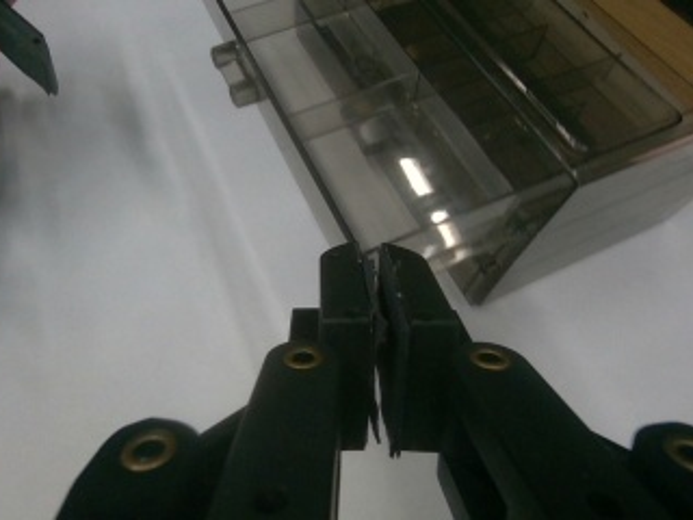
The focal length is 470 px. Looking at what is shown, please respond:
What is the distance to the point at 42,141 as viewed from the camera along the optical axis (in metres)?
0.275

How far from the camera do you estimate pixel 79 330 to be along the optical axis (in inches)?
8.79

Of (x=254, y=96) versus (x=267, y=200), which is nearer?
(x=254, y=96)

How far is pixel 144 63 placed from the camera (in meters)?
0.313

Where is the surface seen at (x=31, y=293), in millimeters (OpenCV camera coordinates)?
(-160, 17, 230)

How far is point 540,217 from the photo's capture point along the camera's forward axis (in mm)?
175

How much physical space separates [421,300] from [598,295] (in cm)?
21.1

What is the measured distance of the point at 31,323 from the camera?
0.731 ft

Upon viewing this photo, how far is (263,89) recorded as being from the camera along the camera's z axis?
0.185m

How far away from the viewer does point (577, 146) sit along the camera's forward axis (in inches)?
6.36

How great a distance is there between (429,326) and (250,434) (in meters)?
0.033

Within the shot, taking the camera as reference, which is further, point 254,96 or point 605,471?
point 254,96

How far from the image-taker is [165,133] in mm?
286

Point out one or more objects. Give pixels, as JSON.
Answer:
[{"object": "box", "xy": [471, 131]}]

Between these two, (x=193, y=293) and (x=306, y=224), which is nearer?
(x=193, y=293)

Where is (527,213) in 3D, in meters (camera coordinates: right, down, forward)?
(0.064, -0.017, 0.170)

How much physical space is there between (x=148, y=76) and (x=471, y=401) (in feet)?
1.046

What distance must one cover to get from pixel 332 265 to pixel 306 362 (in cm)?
3.0
